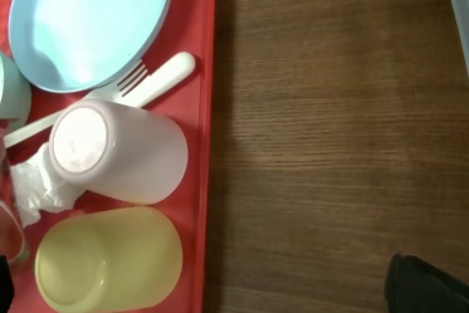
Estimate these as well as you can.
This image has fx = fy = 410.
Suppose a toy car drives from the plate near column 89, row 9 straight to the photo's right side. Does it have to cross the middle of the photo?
yes

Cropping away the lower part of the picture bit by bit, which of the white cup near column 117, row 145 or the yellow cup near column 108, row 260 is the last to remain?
the white cup

